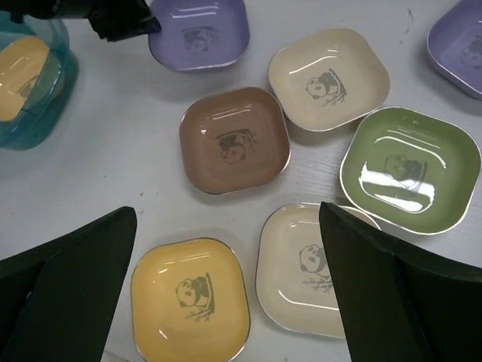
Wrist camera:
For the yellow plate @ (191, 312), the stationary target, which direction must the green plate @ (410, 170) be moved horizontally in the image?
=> Left.
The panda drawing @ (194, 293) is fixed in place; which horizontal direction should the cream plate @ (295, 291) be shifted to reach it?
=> Left.
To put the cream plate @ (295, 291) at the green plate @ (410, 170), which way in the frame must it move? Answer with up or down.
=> Up.
